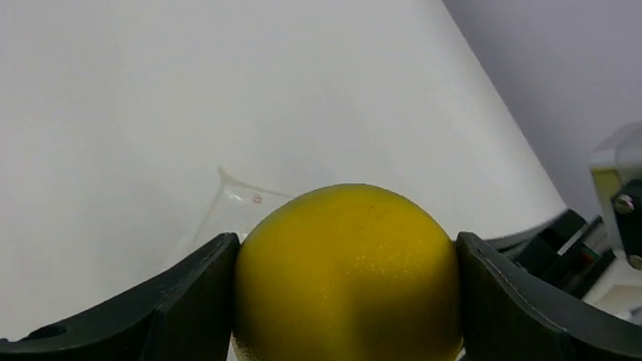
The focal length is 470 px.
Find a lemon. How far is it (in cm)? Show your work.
Position in the image: (349, 329)
Endpoints: (235, 307), (457, 307)
Size in pixels = 457 - 235 = 222 px
True size ~ 6.1 cm
Distance from the camera = focal length * true size / size in pixels = 470 * 6.1 / 222 = 12.9 cm
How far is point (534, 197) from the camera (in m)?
0.634
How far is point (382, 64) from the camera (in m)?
0.616
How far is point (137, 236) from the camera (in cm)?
41.5
